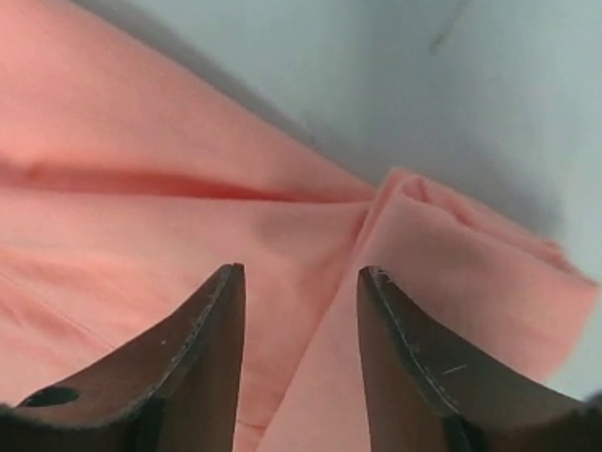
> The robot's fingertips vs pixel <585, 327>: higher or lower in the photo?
In the photo, the robot's fingertips appear higher than pixel <585, 327>.
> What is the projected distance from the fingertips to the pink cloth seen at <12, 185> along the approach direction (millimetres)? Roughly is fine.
It's 47 millimetres.
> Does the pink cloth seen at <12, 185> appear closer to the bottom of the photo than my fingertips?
No.
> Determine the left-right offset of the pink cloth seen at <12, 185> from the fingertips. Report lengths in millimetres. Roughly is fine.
Around 90 millimetres left.
